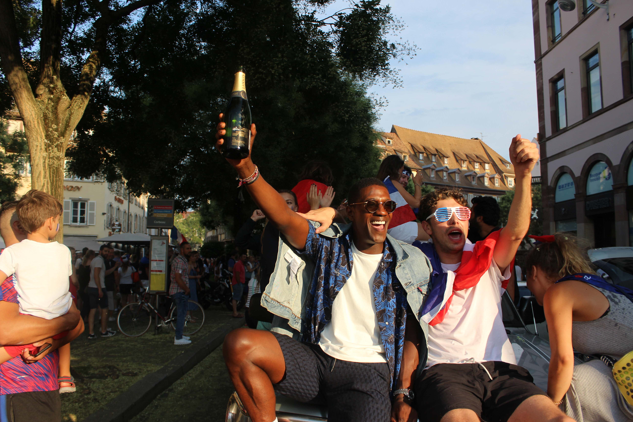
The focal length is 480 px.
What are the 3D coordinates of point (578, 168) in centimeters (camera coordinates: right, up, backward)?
(1161, 190, -2136)

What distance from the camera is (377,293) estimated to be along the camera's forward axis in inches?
106

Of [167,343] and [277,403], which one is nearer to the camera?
[277,403]

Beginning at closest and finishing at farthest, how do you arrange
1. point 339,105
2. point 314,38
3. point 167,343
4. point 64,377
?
point 64,377 < point 167,343 < point 314,38 < point 339,105

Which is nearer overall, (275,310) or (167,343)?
(275,310)

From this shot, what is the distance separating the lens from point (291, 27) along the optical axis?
11.5 m

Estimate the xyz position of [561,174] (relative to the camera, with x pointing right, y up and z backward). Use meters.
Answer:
(11.82, 1.77, -23.26)

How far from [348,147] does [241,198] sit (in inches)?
323

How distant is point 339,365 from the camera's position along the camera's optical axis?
2.54 m

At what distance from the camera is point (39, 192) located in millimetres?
2838

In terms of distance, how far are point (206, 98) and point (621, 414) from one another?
12.3 m

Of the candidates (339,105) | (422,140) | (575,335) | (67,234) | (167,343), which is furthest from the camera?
(422,140)

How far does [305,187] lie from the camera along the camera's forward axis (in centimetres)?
388

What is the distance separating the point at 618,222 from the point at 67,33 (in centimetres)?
1911

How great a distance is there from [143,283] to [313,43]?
34.5 ft

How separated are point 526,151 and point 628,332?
1.02 metres

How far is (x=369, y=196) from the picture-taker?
2819 millimetres

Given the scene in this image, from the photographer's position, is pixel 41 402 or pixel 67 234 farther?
pixel 67 234

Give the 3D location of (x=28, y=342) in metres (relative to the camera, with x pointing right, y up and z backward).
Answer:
(-1.55, -0.71, -2.60)

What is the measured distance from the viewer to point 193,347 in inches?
332

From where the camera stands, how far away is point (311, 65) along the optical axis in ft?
40.6

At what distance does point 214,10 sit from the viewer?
1133 centimetres

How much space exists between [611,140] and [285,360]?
67.1 ft
